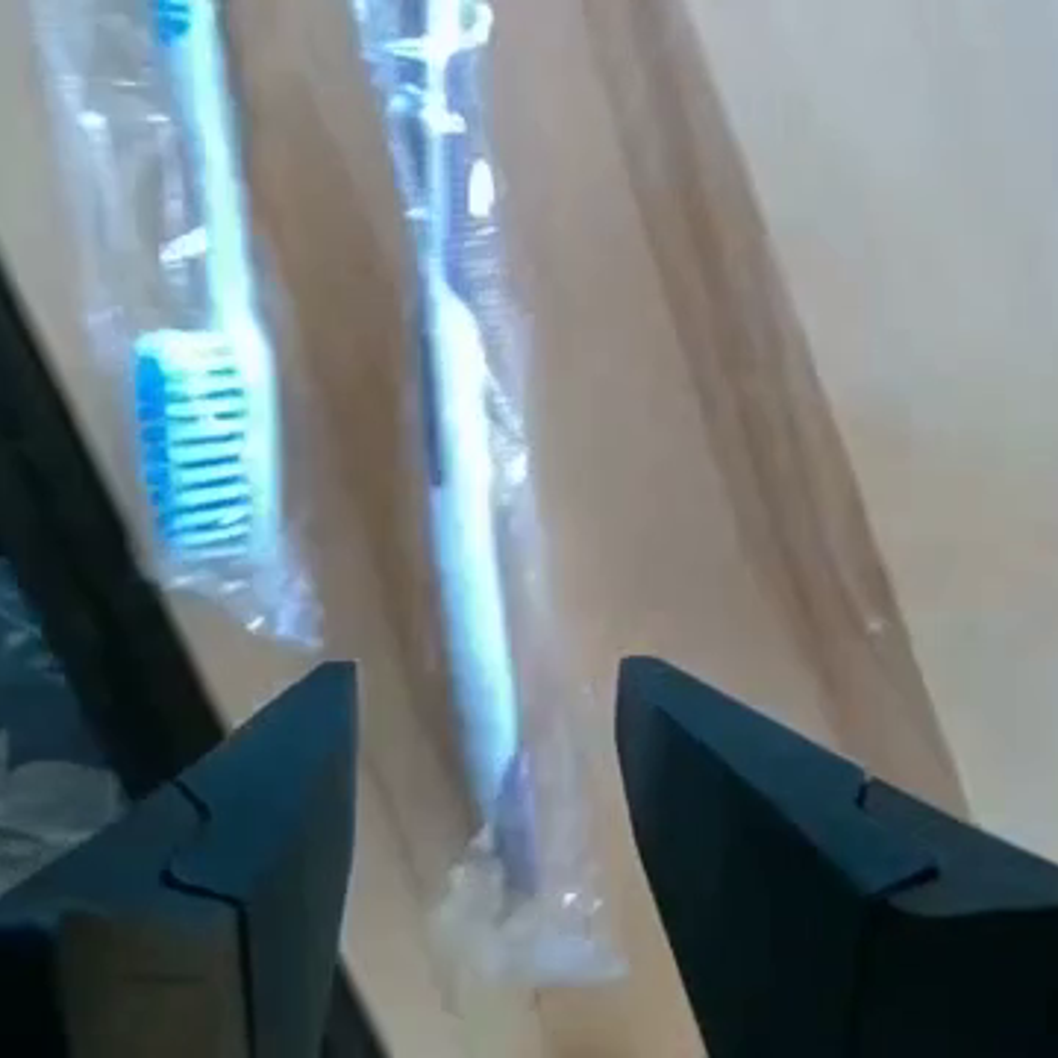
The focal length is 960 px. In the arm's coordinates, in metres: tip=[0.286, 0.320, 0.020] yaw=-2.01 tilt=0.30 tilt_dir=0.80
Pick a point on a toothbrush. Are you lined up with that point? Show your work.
Toothbrush: pixel (201, 368)
Where the gripper would land: (538, 616)
Offset right in the image ≈ -0.043 m
Offset up in the image ≈ 0.034 m
Image right, in the arm's axes = (cos(yaw), sin(yaw)) = (cos(-2.01), sin(-2.01)) = (-0.425, -0.905)
Image up, in the arm's axes = (-sin(yaw), cos(yaw)) = (0.905, -0.425)
Move = offset right * image right + offset up * image up = -0.043 * (-0.425, -0.905) + 0.034 * (0.905, -0.425) = (0.049, 0.024) m
Goal = tip + move = (0.286, 0.320) + (0.049, 0.024) = (0.335, 0.344) m
Length of the move = sqrt(0.049^2 + 0.024^2) = 0.055 m
Lined up (within 0.02 m)? 0.055 >= 0.02, so no
